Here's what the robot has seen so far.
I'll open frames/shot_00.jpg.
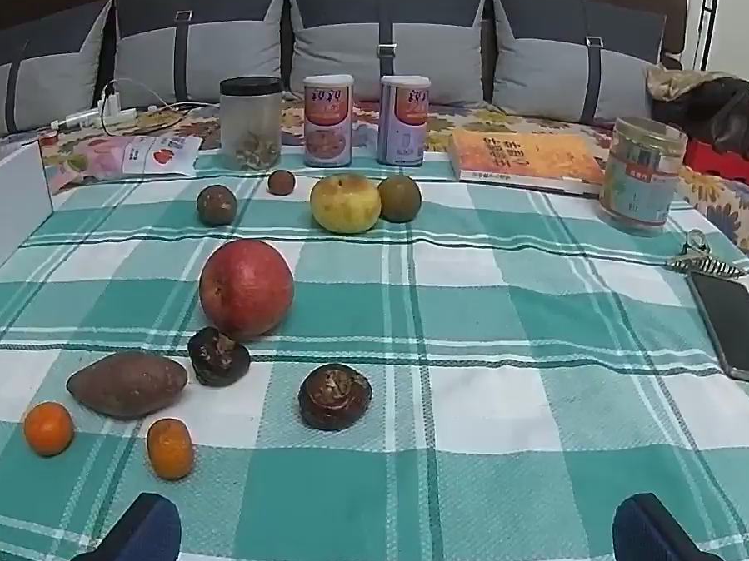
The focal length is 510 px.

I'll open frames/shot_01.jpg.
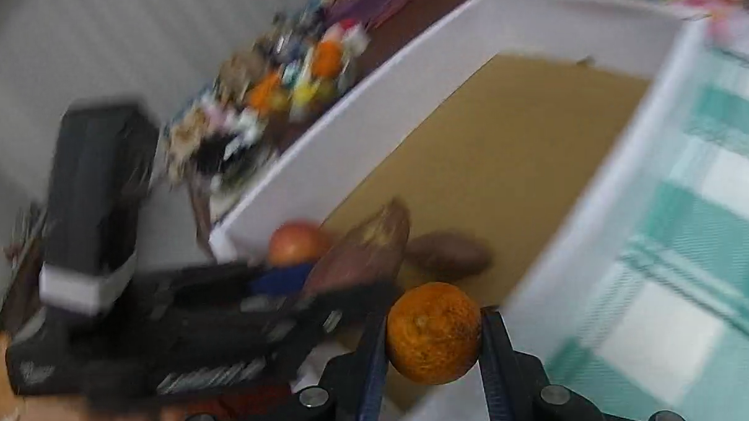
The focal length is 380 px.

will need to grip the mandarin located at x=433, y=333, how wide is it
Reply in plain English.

About 28 mm across.

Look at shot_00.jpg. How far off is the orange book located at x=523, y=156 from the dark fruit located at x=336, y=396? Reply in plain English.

approx 509 mm

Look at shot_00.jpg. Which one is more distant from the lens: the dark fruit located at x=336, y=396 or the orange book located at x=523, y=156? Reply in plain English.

That would be the orange book.

